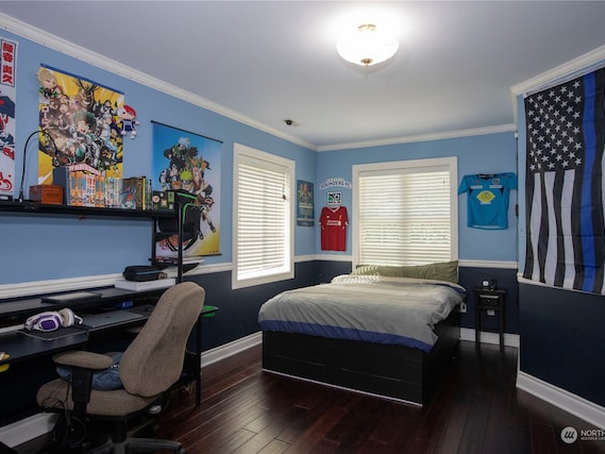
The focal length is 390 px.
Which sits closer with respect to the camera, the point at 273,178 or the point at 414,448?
the point at 414,448

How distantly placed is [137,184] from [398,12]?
2057mm

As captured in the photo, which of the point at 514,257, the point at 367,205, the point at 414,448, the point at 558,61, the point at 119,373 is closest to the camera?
the point at 119,373

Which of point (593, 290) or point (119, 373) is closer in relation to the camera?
point (119, 373)

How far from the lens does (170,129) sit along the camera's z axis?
3.50 metres

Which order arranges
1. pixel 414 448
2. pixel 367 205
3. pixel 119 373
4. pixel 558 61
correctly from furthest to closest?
pixel 367 205
pixel 558 61
pixel 414 448
pixel 119 373

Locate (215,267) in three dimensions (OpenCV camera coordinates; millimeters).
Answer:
(-880, 408, 3973)

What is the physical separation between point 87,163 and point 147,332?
153 cm

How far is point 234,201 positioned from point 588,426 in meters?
3.50

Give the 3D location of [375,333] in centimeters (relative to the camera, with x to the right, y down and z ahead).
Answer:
(58, 84, 311)

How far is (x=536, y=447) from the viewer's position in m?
2.42

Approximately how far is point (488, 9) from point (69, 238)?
303 centimetres

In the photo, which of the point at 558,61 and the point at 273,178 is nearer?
the point at 558,61

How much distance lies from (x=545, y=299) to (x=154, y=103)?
3.63m

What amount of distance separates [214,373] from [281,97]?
267 cm

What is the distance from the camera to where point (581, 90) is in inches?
115

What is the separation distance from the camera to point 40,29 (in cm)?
254

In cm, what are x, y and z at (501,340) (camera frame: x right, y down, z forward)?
(224, 128, 445)

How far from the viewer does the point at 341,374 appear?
329 cm

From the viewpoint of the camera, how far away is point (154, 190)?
10.5 ft

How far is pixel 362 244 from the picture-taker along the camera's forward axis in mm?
5623

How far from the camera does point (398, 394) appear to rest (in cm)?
305

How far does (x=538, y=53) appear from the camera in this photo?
285 cm
